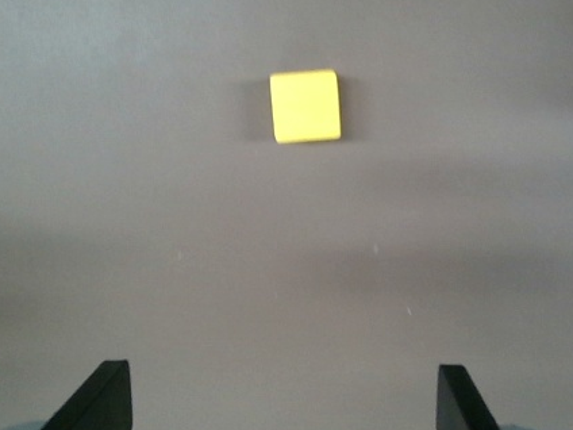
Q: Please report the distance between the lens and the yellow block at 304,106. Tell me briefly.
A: The camera is 38.5cm from the yellow block at 304,106.
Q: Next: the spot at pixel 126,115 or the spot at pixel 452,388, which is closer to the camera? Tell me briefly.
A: The spot at pixel 452,388 is closer to the camera.
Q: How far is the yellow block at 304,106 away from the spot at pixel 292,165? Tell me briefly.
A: Around 7.2cm, point to point.
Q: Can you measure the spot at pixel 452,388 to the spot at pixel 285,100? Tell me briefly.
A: They're about 28.7cm apart.
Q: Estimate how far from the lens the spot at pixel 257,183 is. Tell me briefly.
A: It's 45.0cm away.
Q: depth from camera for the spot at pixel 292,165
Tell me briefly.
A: Looks like 44.5cm.
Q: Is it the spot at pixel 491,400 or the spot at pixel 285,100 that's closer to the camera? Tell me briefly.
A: Closer: the spot at pixel 285,100
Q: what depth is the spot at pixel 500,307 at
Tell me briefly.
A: It's about 46.7cm away.
